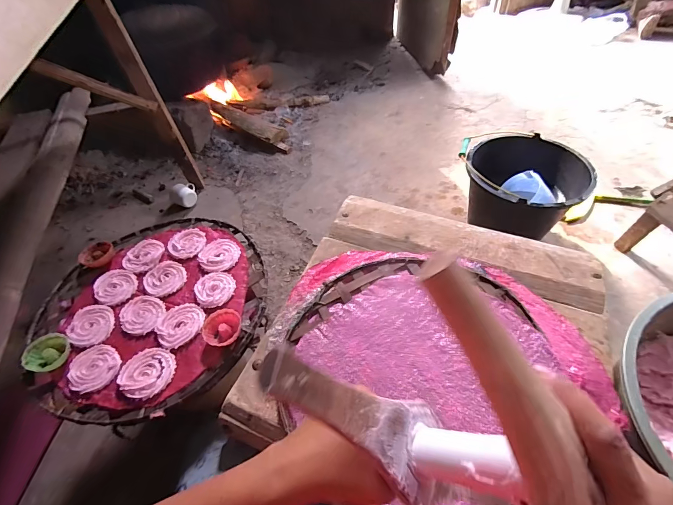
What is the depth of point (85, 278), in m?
0.602
